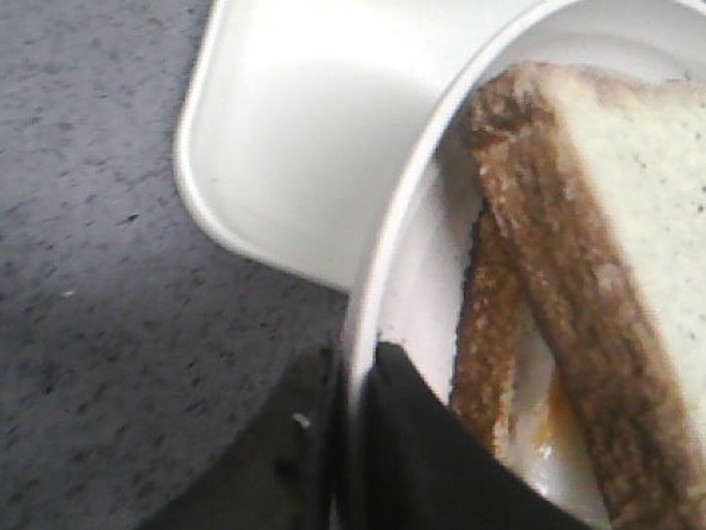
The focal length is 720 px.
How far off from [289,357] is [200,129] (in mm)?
82

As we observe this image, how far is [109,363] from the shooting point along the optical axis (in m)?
0.208

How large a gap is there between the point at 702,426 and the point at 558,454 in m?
0.032

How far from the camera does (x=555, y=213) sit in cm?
13.8

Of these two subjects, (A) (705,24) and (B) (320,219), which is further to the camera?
(B) (320,219)

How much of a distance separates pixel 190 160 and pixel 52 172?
0.040 metres

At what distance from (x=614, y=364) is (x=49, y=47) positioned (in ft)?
0.605

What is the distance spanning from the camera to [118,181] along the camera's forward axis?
0.222 meters

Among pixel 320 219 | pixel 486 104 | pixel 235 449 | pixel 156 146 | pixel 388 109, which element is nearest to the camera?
pixel 235 449

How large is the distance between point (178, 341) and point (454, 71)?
187 millimetres

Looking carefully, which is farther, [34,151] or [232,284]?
[232,284]

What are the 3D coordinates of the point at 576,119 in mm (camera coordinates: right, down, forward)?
(43, -28, 139)

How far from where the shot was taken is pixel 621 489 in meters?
0.134

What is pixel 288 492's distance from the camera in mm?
76

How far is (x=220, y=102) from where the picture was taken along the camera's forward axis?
9.78 inches

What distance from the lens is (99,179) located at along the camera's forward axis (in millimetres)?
218

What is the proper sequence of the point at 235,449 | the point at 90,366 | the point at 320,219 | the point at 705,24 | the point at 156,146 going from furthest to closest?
the point at 320,219 → the point at 156,146 → the point at 90,366 → the point at 705,24 → the point at 235,449

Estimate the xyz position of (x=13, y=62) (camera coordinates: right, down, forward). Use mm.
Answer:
(-100, -60, 211)

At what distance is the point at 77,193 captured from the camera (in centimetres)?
21.3

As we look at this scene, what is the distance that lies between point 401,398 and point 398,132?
0.213 metres

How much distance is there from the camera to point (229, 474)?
8.1 centimetres

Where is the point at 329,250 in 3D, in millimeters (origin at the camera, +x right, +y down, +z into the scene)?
(-9, -5, 263)

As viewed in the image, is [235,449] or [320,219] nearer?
[235,449]
